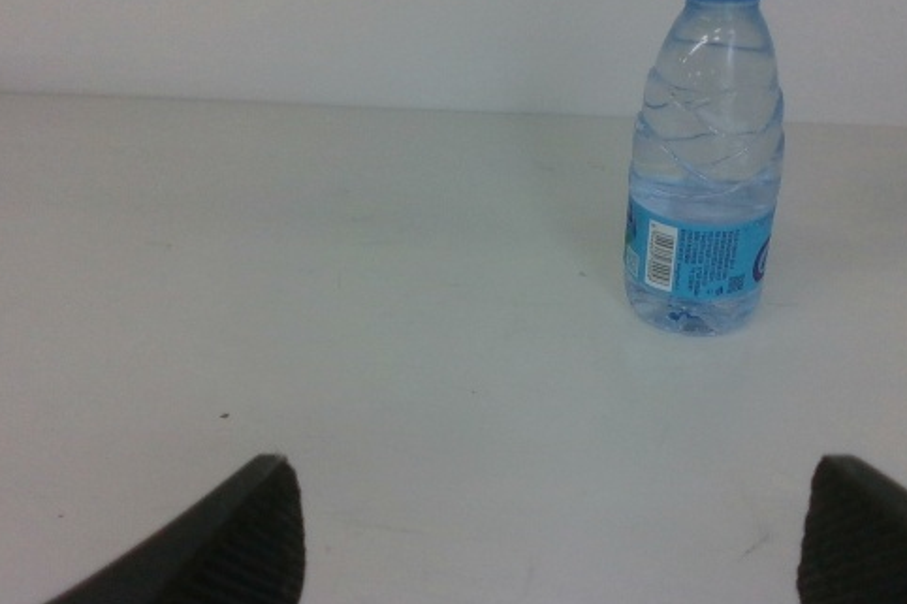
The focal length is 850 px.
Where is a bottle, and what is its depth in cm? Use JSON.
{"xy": [706, 168], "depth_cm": 33.9}
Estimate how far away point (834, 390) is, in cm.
35.9
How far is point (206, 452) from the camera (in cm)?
33.3
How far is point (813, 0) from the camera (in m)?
0.567
